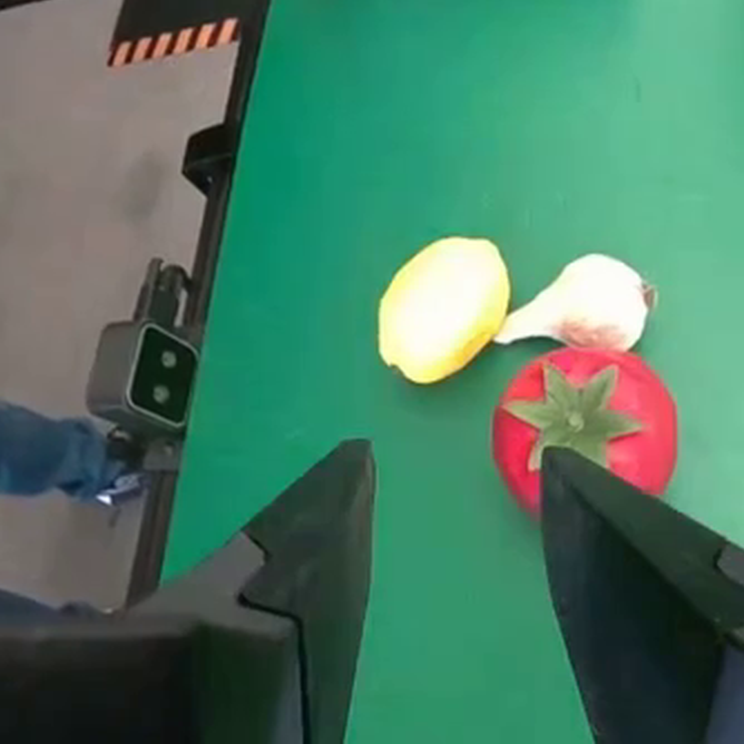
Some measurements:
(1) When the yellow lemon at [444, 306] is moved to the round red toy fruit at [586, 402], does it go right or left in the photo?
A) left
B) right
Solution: B
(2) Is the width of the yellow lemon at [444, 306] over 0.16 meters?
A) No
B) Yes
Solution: A
